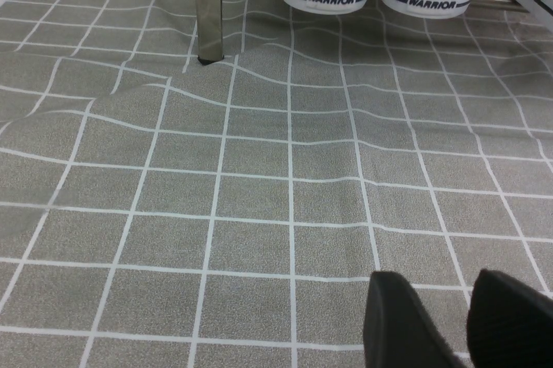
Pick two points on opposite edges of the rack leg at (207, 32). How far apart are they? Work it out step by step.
True size ≈ 2.1 cm
Edges: (197, 32), (222, 32)
Size in the image = 222 - 197 = 25 px
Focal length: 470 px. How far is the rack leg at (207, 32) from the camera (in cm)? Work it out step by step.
Depth = focal length * true size / size in the image = 470 * 2.1 / 25 = 39.5 cm
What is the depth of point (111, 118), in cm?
33.0
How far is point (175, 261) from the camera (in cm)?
25.7
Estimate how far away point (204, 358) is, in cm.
21.9
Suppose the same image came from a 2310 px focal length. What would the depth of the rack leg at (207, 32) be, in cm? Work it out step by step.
Depth = focal length * true size / size in the image = 2310 * 2.1 / 25 = 194.0 cm
